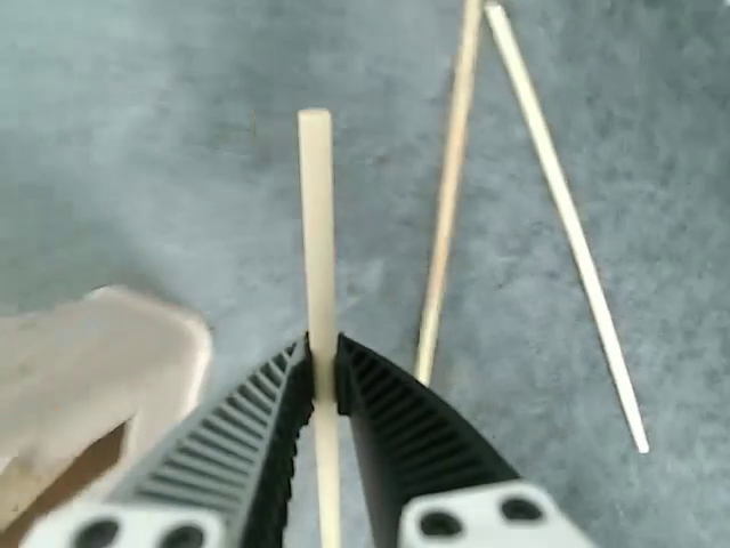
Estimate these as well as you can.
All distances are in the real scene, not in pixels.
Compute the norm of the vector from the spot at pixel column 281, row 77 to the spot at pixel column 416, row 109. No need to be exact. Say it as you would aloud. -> Five centimetres.
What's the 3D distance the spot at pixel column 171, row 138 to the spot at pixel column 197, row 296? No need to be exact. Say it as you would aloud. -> Six centimetres.
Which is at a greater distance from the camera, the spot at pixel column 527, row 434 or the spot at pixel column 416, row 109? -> The spot at pixel column 527, row 434.
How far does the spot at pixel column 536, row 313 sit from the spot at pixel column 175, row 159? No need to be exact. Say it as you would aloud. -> Sixteen centimetres.
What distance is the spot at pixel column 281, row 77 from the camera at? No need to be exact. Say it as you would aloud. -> Nineteen centimetres.
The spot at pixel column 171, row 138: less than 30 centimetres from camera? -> Yes.
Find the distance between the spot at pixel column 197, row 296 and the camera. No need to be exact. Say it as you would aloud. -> Twenty-two centimetres.
